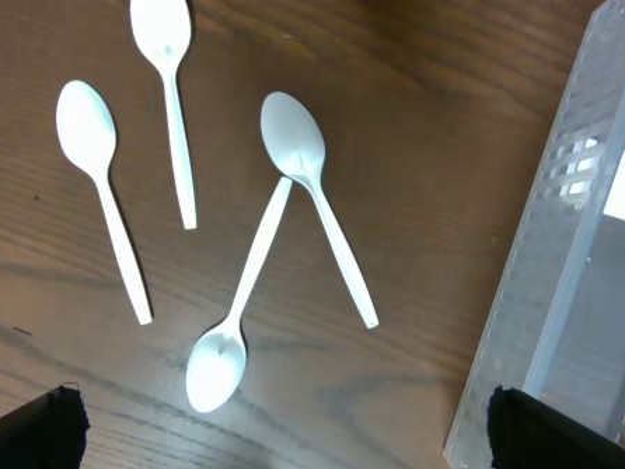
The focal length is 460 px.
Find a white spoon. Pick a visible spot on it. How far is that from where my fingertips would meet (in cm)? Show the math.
Where the fingertips would meet: at (277, 413), depth ≈ 9.5 cm
White spoon: at (293, 137), depth ≈ 29.8 cm
Forward = object depth − fingertip depth = 29.8 − 9.5 = 20.3 cm
Right of the fingertips ≈ 0.9 cm
Down from the fingertips ≈ -10.9 cm
Total distance = √(forward² + right² + down²) = √(20.3² + 0.9² + (-10.9)²) = 23.1 cm
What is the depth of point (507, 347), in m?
0.268
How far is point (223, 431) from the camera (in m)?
0.310
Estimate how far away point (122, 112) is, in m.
0.300
